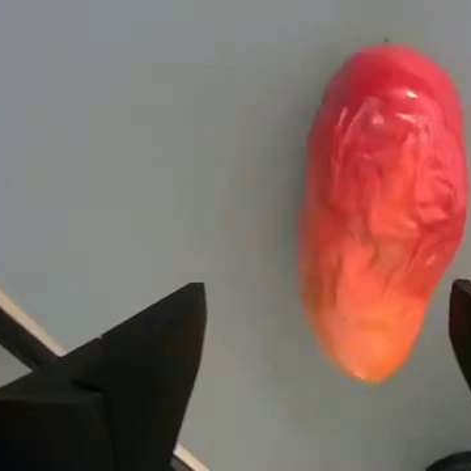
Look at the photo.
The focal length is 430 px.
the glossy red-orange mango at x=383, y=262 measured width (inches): 2
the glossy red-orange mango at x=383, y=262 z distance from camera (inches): 6
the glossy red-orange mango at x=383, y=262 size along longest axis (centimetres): 12
